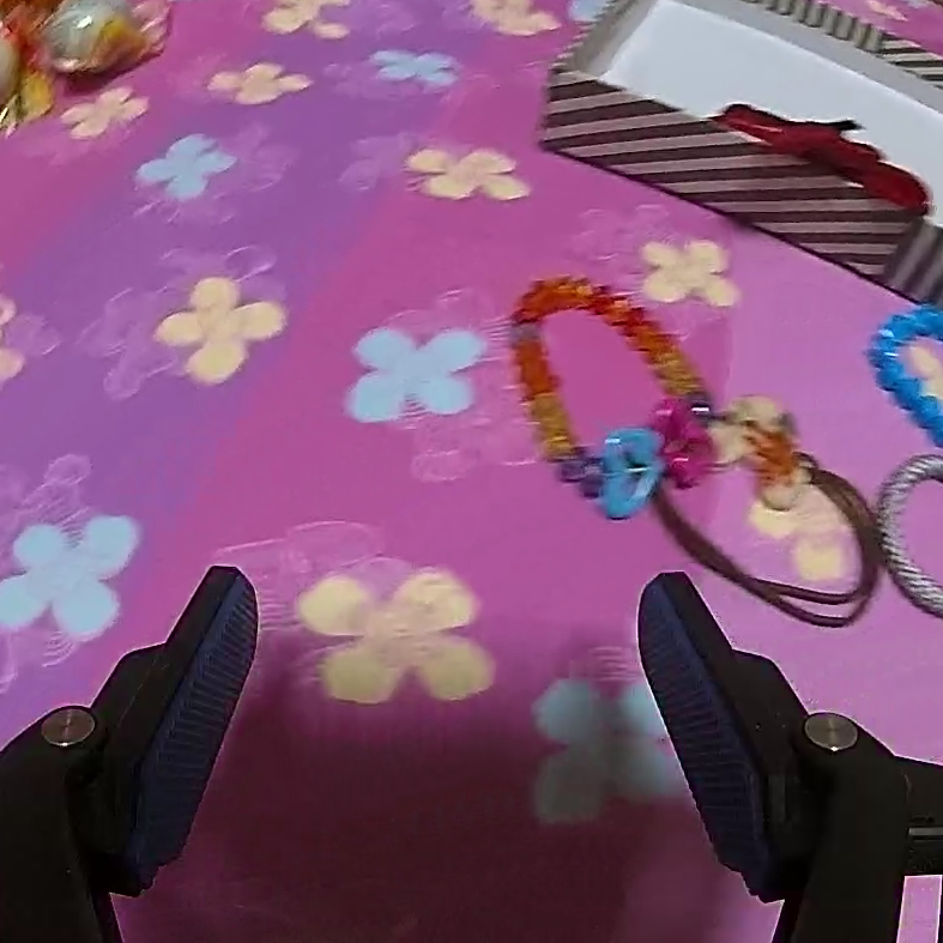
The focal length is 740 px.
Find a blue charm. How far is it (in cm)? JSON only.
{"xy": [630, 454], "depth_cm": 18.9}
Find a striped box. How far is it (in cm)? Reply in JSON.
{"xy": [604, 125], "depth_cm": 26.4}
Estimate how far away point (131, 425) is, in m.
0.19
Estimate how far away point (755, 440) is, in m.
0.20
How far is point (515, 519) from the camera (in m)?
0.18
